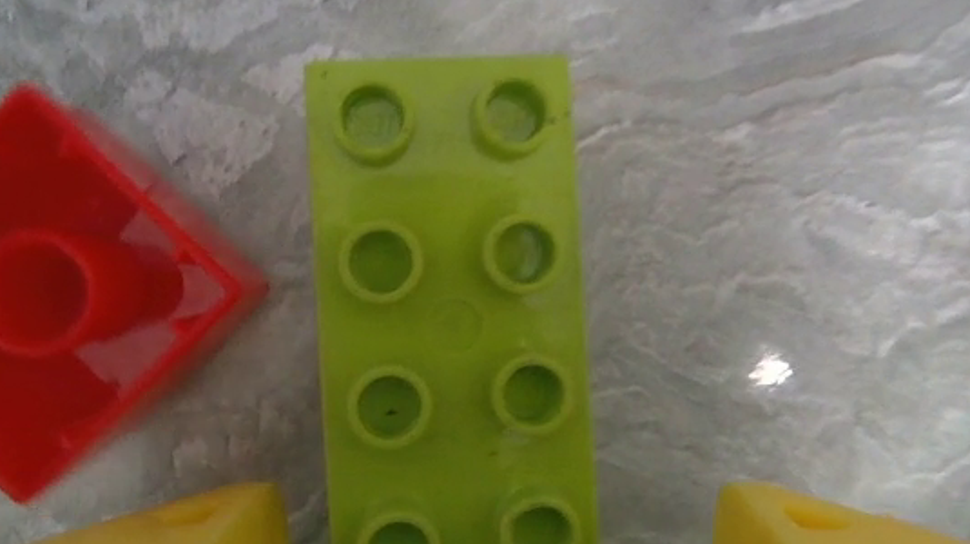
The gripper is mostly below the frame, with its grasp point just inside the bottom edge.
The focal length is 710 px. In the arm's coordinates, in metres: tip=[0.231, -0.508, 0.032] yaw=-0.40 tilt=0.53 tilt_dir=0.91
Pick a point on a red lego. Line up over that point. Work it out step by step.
Red lego: pixel (67, 285)
Going straight down, the gripper lands at: (499, 522)
Error right in the picture: about -0.051 m
Error up in the picture: about 0.032 m
Picture right, in the arm's axes = (cos(yaw), sin(yaw)) = (cos(-0.40), sin(-0.40)) = (0.921, -0.389)
Picture up, in the arm's axes = (-sin(yaw), cos(yaw)) = (0.389, 0.921)
Move = error right * picture right + error up * picture up = -0.051 * (0.921, -0.389) + 0.032 * (0.389, 0.921) = (-0.035, 0.049) m
New position = tip + move = (0.231, -0.508) + (-0.035, 0.049) = (0.196, -0.459) m
Distance to move = sqrt((-0.035)^2 + 0.049^2) = 0.060 m
Lined up before moving (within 0.02 m)? 0.060 >= 0.02, so no
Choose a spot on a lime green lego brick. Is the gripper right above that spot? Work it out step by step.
Lime green lego brick: pixel (457, 430)
Going straight down, the gripper lands at: (499, 522)
Error right in the picture: about -0.007 m
Error up in the picture: about 0.014 m
Picture right, in the arm's axes = (cos(yaw), sin(yaw)) = (cos(-0.40), sin(-0.40)) = (0.921, -0.389)
Picture up, in the arm's axes = (-sin(yaw), cos(yaw)) = (0.389, 0.921)
Move = error right * picture right + error up * picture up = -0.007 * (0.921, -0.389) + 0.014 * (0.389, 0.921) = (-0.001, 0.016) m
New position = tip + move = (0.231, -0.508) + (-0.001, 0.016) = (0.230, -0.492) m
Distance to move = sqrt((-0.001)^2 + 0.016^2) = 0.016 m
Lined up (within 0.02 m)? 0.016 < 0.02, so yes
